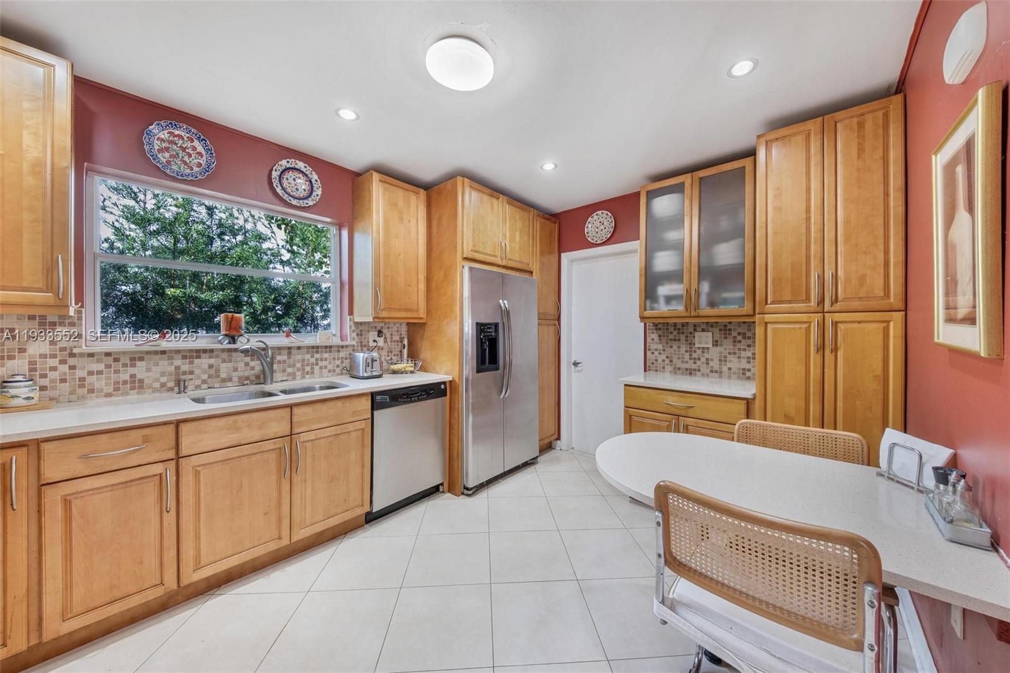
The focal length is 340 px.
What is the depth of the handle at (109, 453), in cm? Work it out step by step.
Endpoints: (79, 458), (145, 447)
Real span ≈ 27.0 cm
Span in pixels = √((145 - 79)² + (458 - 447)²) = 67 px
Depth = focal length × real span / span in pixels = 340 × 27.0 / 67 = 137.0 cm
